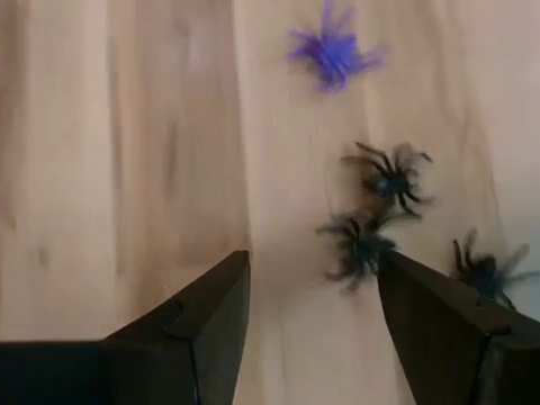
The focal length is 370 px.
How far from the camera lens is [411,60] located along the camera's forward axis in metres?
0.13

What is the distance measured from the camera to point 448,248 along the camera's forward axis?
12.3 centimetres

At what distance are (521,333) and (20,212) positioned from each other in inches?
5.40

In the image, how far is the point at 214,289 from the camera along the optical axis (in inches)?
3.05

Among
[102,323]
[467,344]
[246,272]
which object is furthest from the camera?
[102,323]

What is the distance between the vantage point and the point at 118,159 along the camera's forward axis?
0.402ft

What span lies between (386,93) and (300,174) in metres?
0.04

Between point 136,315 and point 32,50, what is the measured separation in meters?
0.10

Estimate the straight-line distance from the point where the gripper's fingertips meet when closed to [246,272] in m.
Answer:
0.03

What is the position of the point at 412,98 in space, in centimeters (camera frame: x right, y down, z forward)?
(5.1, -3.7, 12.9)

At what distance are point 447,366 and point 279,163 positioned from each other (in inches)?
3.06

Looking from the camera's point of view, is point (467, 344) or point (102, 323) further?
point (102, 323)

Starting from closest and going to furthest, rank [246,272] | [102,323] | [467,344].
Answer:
1. [467,344]
2. [246,272]
3. [102,323]

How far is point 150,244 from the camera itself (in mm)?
120

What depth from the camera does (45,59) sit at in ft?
0.41

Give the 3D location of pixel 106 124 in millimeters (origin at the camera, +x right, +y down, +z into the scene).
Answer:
(-55, -26, 124)

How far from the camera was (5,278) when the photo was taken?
0.12 metres

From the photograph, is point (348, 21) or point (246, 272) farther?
point (348, 21)

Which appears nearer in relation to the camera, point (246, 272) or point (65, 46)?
point (246, 272)

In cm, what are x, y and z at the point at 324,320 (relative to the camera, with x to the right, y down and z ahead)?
(1.8, 3.8, 11.9)

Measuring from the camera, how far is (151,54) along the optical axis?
0.418ft

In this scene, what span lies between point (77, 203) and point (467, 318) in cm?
11.5

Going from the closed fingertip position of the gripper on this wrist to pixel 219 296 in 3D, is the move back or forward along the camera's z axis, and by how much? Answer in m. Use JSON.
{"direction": "back", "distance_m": 0.034}

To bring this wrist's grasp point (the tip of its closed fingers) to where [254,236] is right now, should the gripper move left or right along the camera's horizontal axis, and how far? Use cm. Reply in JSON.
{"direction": "left", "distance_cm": 2.0}

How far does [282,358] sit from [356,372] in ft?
0.08

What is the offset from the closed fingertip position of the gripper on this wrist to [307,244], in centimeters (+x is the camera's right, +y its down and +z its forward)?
(-0.2, -0.4, 1.3)

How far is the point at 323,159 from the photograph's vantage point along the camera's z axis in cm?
12.5
